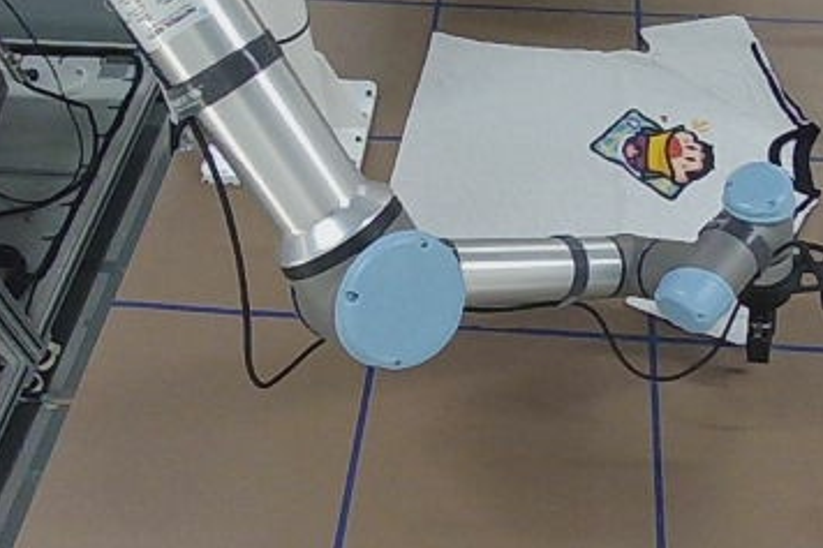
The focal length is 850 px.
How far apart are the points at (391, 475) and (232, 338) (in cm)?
33.0
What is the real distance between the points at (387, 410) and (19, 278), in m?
1.491
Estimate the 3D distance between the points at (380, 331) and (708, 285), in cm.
39.3
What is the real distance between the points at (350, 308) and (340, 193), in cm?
9.3
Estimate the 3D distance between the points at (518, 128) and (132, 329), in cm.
72.0
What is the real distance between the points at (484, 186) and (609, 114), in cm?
28.6
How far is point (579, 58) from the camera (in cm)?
161.7
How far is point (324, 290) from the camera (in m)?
0.689
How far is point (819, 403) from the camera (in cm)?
117.5
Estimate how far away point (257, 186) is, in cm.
66.9
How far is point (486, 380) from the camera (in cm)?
119.5
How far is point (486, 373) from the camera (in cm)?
120.1
